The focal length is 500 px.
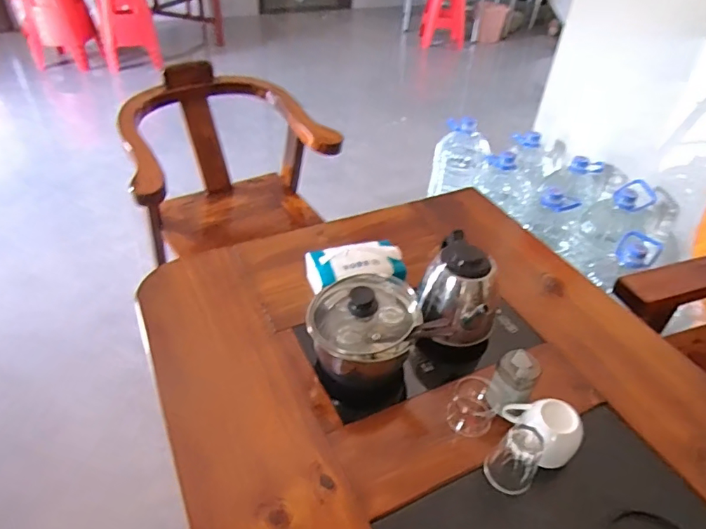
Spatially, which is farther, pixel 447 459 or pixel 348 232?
pixel 348 232

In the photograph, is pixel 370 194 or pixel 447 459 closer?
pixel 447 459

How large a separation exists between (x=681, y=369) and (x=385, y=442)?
0.463 meters

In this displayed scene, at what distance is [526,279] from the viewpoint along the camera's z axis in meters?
0.910

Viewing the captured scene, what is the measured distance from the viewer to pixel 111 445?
1.452 meters

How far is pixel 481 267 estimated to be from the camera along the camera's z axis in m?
0.740

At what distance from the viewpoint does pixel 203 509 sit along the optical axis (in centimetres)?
57.5

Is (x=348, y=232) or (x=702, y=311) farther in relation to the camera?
(x=702, y=311)

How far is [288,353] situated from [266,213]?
95.5cm

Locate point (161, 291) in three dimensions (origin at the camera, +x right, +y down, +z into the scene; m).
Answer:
(-0.336, 0.047, 0.870)

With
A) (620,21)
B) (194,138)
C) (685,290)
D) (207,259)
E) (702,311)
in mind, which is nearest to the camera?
(207,259)

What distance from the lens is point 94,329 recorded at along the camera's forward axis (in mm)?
1701

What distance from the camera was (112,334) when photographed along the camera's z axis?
1.684m

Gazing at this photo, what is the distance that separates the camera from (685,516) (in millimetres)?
597

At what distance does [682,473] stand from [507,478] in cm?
23.9

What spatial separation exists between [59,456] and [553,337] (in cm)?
144.4

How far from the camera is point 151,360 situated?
76.8 cm

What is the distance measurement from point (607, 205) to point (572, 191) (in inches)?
7.84

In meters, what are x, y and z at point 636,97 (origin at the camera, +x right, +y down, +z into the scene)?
(1.238, -0.728, 2.166)

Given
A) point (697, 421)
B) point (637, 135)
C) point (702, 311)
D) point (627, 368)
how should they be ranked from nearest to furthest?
point (697, 421), point (627, 368), point (702, 311), point (637, 135)

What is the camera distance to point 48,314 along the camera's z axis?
5.622 ft

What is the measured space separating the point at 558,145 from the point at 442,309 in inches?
64.02

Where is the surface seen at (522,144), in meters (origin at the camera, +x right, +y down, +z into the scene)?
(0.702, -0.498, 2.052)
